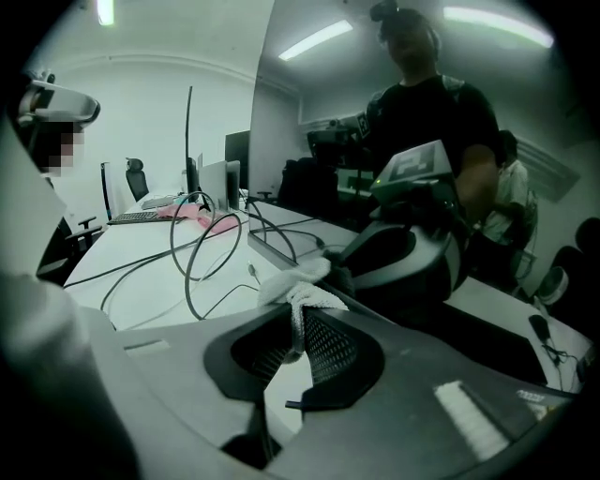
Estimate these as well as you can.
The surface at (251,295) has a depth from the camera of 23.1 cm.
Judging by eye, the surface at (226,269) is 28.4 cm from the camera.
Seen from the camera, of the surface at (214,157) and the surface at (232,266) the further one is the surface at (214,157).
Looking through the camera, the surface at (180,239) is about 37.2 cm away.
In this photo, of the surface at (175,174) and the surface at (238,287), the more distant one is the surface at (175,174).
As the crow flies, the surface at (180,239) to the surface at (226,269) is 24.5 cm.
